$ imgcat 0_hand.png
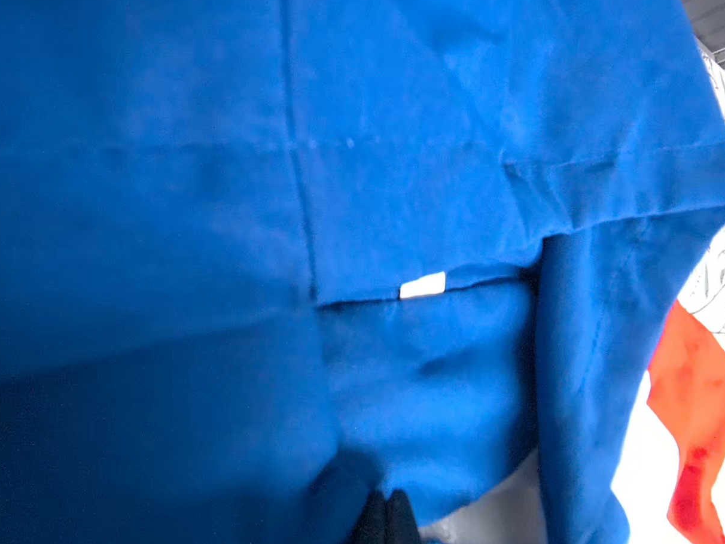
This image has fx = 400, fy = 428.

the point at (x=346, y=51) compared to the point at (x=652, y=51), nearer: point at (x=346, y=51)
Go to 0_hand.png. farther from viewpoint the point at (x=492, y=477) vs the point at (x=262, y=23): point at (x=492, y=477)
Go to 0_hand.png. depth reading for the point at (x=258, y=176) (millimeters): 63
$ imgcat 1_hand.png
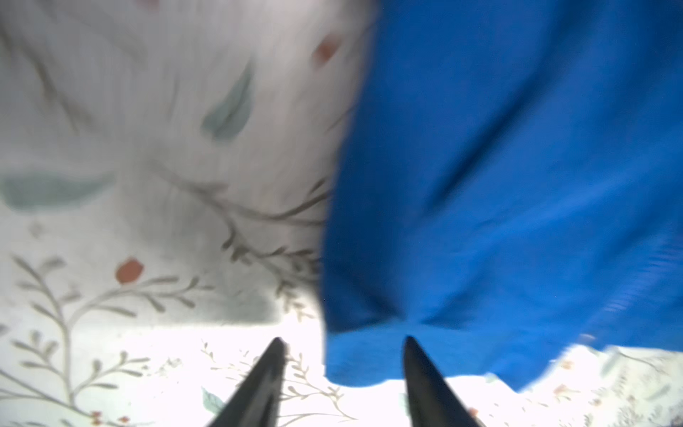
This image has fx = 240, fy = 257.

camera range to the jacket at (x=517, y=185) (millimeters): 88
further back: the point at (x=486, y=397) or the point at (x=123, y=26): point at (x=486, y=397)
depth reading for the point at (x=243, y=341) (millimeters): 109
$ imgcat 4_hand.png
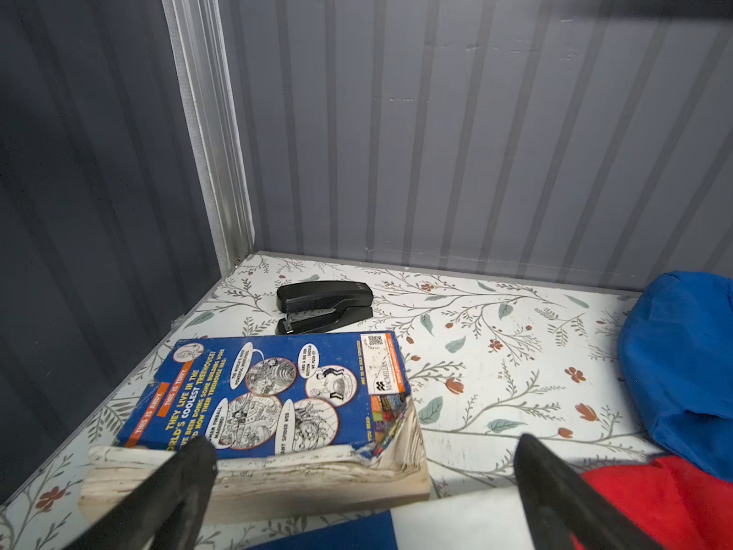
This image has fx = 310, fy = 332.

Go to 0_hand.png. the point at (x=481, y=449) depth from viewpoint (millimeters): 107
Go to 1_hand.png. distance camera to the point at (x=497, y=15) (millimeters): 68
